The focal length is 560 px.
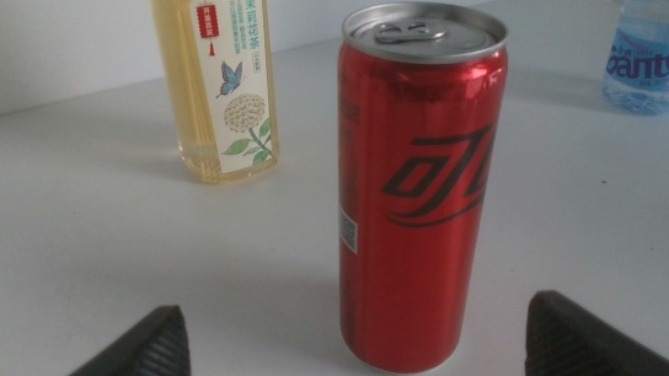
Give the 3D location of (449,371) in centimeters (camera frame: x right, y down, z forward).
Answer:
(5.2, 8.3, 25.1)

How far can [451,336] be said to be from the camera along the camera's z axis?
0.247m

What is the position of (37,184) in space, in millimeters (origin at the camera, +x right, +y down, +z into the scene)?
(-203, -2, 386)

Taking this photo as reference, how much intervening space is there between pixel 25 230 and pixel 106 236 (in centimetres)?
5.2

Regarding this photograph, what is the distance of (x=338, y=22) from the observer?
0.604 meters

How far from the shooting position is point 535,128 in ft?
1.501

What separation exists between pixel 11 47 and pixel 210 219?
0.250m

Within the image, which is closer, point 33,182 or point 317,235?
point 317,235

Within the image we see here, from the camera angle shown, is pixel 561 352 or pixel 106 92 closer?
pixel 561 352

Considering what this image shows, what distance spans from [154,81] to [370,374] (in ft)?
1.268

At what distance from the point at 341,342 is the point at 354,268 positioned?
5.8 centimetres

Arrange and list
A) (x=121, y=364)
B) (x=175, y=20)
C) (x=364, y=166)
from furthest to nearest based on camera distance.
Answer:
(x=175, y=20)
(x=364, y=166)
(x=121, y=364)

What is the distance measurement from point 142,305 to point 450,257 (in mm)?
164

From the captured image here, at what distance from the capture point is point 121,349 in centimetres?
9.6

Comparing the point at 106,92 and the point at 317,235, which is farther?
the point at 106,92

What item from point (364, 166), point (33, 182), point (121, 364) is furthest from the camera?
point (33, 182)

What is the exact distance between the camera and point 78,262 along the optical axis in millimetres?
315

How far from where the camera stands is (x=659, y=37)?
411mm

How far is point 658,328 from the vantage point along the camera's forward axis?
268 mm

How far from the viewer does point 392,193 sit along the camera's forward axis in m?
0.191

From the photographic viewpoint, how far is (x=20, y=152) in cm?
42.6

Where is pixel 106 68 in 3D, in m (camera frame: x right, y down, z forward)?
(-0.203, -0.107, 0.502)

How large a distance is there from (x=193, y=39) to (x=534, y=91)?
0.334 m
